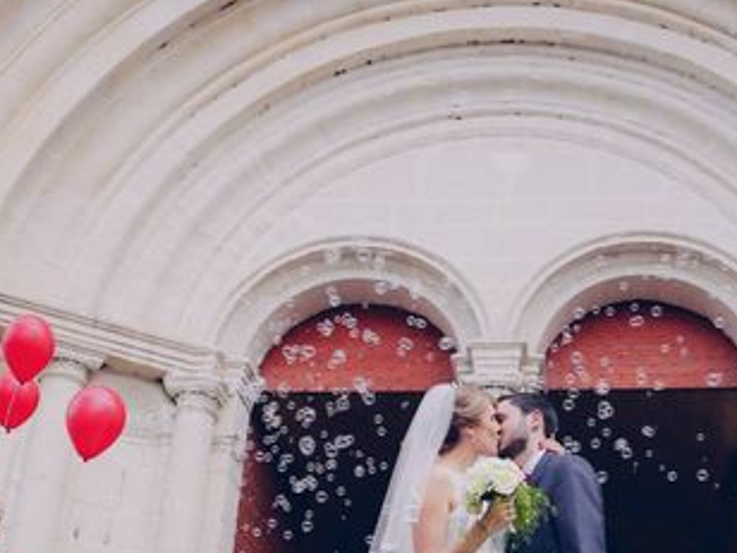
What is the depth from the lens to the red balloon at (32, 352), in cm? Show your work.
Edge pixels: (27, 313), (27, 382)
Physical span across the view ~ 39.0 cm
Apparent span = 382 - 313 = 69 px
Focal length ~ 1160 px
Depth = focal length * physical span / apparent span = 1160 * 39.0 / 69 = 655.7 cm
